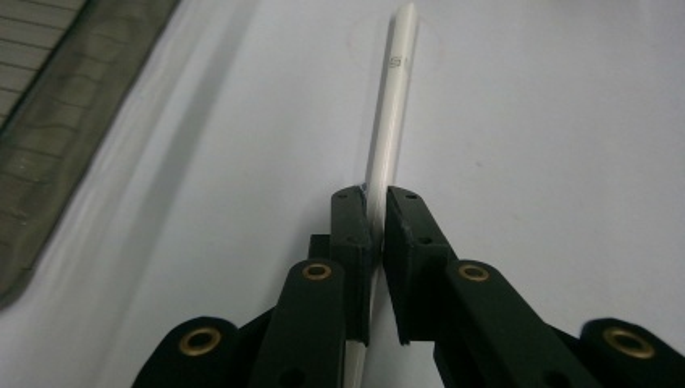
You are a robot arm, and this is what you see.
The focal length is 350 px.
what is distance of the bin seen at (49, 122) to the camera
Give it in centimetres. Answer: 9.8
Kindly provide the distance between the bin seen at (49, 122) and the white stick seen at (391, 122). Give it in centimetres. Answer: 10.5
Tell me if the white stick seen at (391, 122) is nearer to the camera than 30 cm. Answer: yes
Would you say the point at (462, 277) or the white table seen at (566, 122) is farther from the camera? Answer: white table seen at (566, 122)
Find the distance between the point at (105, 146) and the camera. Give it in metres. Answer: 0.122
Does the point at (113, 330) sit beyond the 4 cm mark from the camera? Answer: yes
